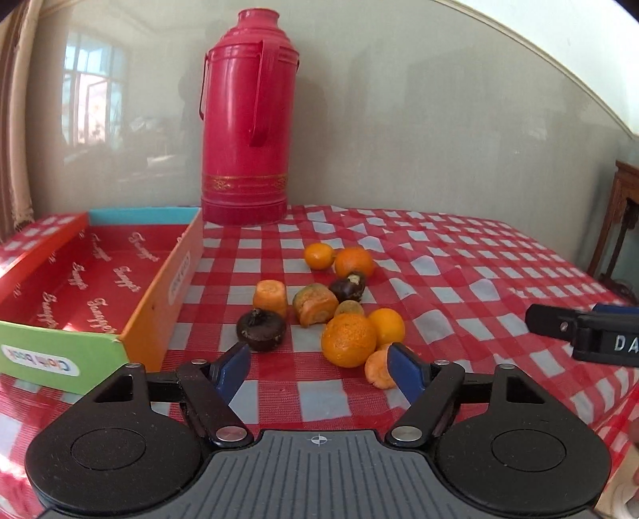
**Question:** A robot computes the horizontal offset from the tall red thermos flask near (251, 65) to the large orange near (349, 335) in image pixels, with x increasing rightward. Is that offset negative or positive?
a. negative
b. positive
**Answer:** b

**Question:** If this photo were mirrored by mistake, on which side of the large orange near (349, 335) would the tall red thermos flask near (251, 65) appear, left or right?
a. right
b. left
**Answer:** a

